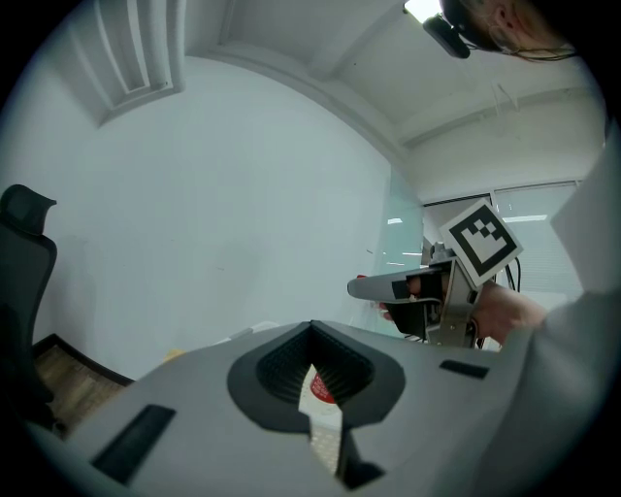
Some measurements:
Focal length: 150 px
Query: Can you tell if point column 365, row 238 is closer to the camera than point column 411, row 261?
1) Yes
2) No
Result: 1
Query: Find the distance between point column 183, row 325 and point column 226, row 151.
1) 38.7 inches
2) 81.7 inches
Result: 1
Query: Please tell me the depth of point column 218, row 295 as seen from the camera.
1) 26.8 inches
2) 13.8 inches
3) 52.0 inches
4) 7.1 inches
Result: 1
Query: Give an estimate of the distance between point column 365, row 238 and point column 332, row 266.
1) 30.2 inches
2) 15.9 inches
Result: 2
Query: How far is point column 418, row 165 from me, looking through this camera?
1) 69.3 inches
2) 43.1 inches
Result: 1
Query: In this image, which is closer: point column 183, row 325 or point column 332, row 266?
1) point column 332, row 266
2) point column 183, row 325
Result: 2
